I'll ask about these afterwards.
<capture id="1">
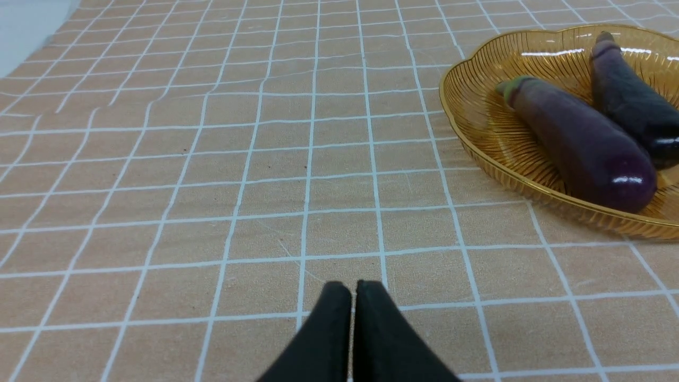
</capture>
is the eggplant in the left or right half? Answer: Right.
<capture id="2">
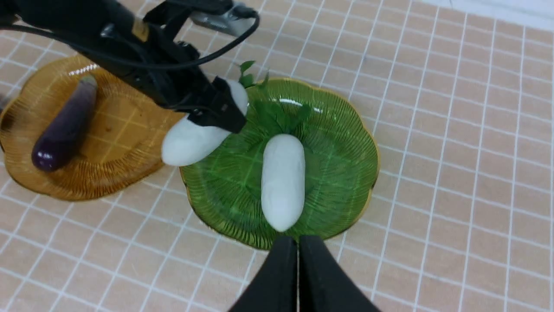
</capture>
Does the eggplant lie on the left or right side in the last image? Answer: Left.
